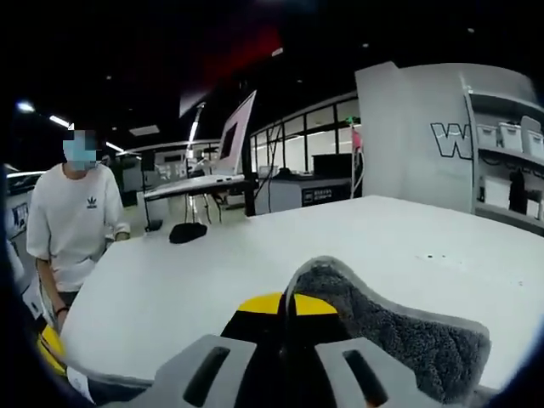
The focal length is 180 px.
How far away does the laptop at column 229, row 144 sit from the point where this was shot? About 54.2 centimetres from the camera.
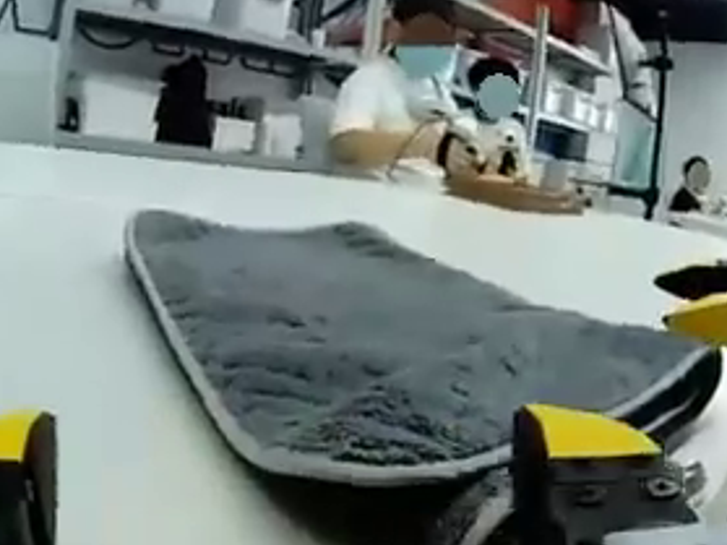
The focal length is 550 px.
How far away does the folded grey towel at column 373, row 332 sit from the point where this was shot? About 26.2 centimetres from the camera.
